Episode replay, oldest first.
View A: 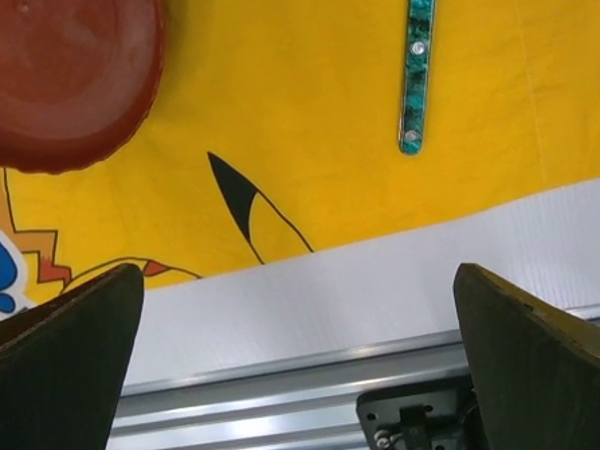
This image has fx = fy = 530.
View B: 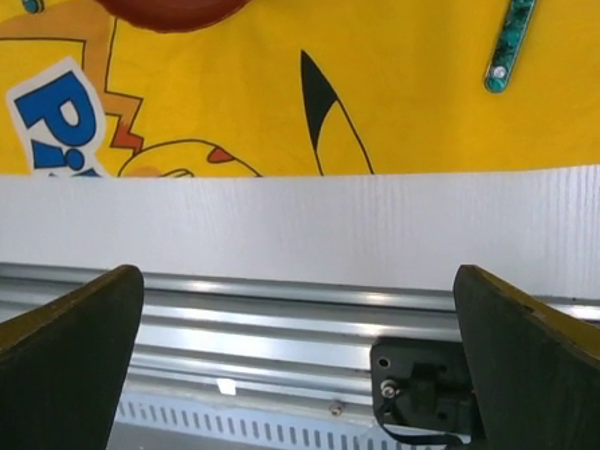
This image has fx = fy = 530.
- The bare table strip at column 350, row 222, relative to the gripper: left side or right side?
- From what I can see, right.
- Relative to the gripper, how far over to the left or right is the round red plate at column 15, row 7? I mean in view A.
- My estimate is 15.0 cm to the left.
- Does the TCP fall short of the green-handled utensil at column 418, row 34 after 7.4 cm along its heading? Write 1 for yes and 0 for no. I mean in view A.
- 1
